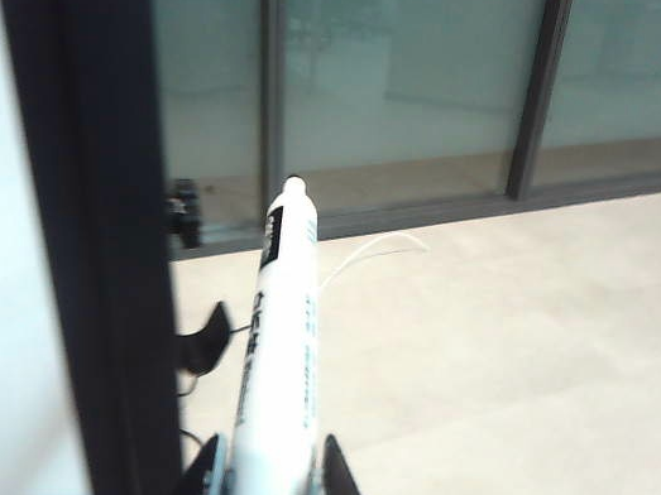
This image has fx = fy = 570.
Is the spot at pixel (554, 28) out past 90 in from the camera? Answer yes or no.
No
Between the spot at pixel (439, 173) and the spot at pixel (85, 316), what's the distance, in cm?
198.3 cm
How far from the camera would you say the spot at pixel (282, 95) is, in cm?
170.2 cm
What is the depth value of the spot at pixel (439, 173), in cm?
208.4 cm
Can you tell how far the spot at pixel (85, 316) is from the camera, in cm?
18.1 cm
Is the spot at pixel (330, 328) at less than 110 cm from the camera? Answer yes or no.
No
